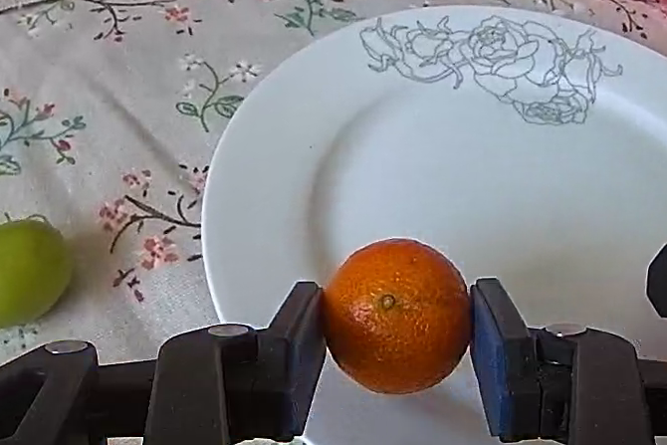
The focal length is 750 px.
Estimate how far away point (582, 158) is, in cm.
25.9
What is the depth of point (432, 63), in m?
0.276
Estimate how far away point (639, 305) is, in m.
0.215
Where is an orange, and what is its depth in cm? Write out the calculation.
Location: (393, 305)
Edges: (387, 240), (406, 393)
Span in pixels = √((406 − 387)² + (393 − 240)²) = 154 px
True span ≈ 3.0 cm
Depth = focal length × true span / span in pixels = 750 × 3.0 / 154 = 14.6 cm
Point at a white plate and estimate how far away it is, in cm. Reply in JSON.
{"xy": [549, 152], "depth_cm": 25.9}
